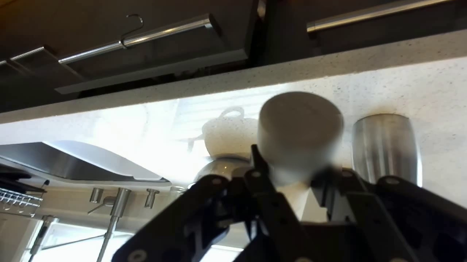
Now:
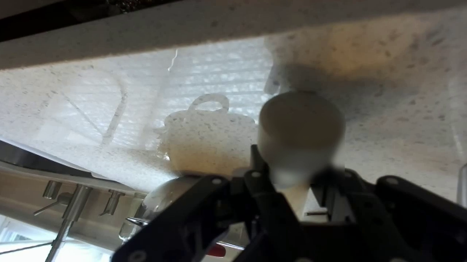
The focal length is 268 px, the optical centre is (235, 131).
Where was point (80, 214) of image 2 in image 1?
[123, 212]
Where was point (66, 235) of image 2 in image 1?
[114, 228]
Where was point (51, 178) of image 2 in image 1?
[96, 185]
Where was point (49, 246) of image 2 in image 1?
[102, 238]
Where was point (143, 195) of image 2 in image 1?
[177, 188]
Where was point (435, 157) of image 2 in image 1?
hidden
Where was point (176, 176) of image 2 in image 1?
[209, 161]
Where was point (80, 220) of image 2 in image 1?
[123, 217]
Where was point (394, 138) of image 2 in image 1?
hidden
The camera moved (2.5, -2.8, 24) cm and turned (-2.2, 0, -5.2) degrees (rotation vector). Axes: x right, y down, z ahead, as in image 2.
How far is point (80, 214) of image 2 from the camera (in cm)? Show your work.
Same point in image 1: (123, 212)
Lens distortion: small
With the camera's turn undone = (123, 212) rotated by (2.2, 0, 5.2) degrees = (118, 191)
Disparity in x = 118 − 80 = 38 px
Pixels from centre = 118 − 235 = -117 px
Depth = (focal length × move right − pixels from centre × move ahead) / disparity = (268 × 2.5 − (-117) × 24) / 38 = (670 − (-2808)) / 38 = 3478 / 38 = 91.5 cm
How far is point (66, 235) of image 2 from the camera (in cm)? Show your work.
Same point in image 1: (114, 228)
Lens distortion: small
With the camera's turn undone = (114, 228) rotated by (2.2, 0, 5.2) degrees = (108, 205)
Disparity in x = 108 − 66 = 42 px
Pixels from centre = 108 − 235 = -127 px
Depth = (focal length × move right − pixels from centre × move ahead) / disparity = (268 × 2.5 − (-127) × 24) / 42 = (670 − (-3048)) / 42 = 3718 / 42 = 88.5 cm
